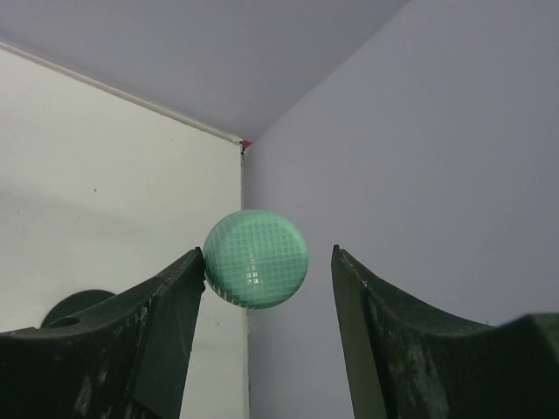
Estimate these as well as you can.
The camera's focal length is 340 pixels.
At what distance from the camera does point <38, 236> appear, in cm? 44.7 cm
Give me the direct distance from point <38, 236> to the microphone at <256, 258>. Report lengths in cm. 44.4 cm
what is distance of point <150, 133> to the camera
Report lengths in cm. 62.0 cm
